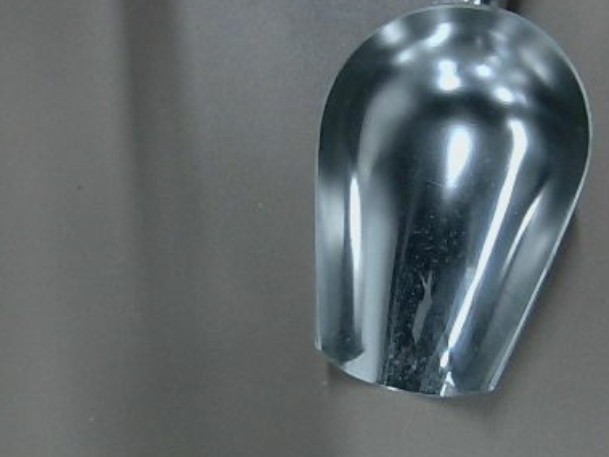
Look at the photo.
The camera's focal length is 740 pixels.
- the metal scoop at pixel <452, 208> z distance from camera: 27.8cm
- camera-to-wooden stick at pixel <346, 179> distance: Not visible
